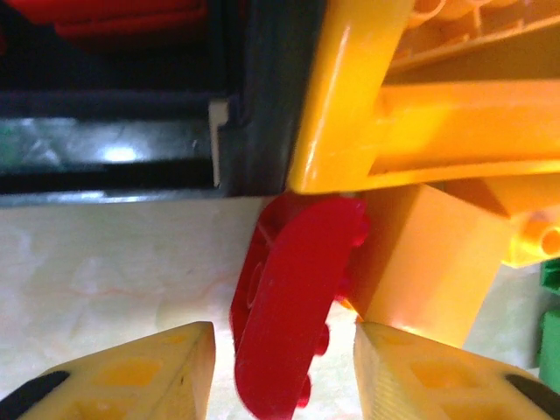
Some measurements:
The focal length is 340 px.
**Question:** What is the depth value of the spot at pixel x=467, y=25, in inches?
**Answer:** roughly 3.4 inches

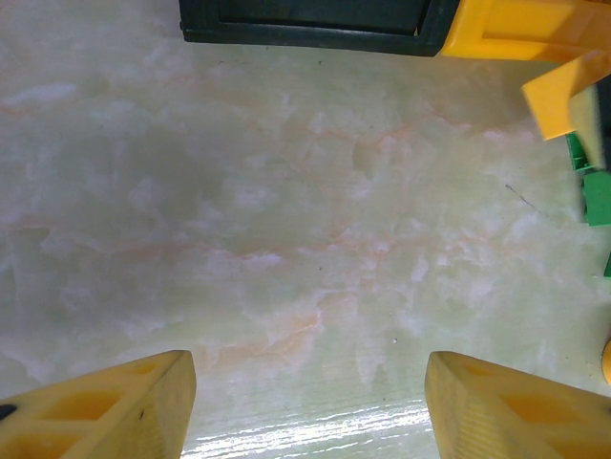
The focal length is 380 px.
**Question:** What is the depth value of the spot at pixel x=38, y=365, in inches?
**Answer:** roughly 6.2 inches

